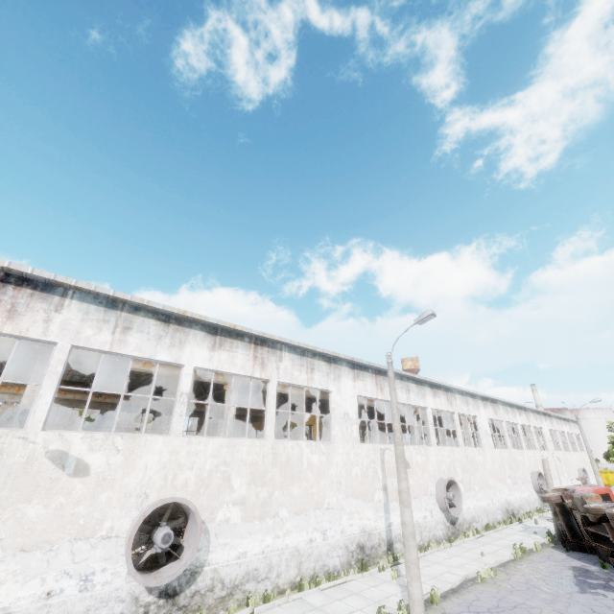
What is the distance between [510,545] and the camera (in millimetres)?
18438

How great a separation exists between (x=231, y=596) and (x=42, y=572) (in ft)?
19.4

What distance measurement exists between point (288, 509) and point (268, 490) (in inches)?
51.7

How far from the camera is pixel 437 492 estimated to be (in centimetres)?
1972

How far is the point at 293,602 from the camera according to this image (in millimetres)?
11156

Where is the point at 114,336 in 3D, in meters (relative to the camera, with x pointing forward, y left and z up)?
(10.95, 6.86, -1.04)

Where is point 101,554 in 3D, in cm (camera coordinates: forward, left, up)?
(890, 596, -716)

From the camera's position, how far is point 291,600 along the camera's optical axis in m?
11.2

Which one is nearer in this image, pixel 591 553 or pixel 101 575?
pixel 101 575

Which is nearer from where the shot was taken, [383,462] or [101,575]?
[101,575]

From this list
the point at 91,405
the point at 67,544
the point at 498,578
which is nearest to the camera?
the point at 67,544

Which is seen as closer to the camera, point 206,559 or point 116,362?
point 206,559

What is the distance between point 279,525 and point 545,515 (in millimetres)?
29058

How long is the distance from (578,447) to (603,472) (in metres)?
19.3

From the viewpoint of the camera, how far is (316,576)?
12.4 meters

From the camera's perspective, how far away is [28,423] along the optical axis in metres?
8.81

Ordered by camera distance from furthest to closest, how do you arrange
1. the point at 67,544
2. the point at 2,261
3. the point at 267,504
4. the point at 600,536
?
1. the point at 600,536
2. the point at 267,504
3. the point at 2,261
4. the point at 67,544

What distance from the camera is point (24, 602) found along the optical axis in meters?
7.72

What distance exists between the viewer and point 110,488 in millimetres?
9508

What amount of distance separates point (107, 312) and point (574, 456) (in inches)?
2266

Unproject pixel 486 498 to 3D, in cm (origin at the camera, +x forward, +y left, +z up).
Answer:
(2373, -1391, -1480)

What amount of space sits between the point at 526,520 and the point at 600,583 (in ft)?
48.1

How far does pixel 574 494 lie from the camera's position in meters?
17.1
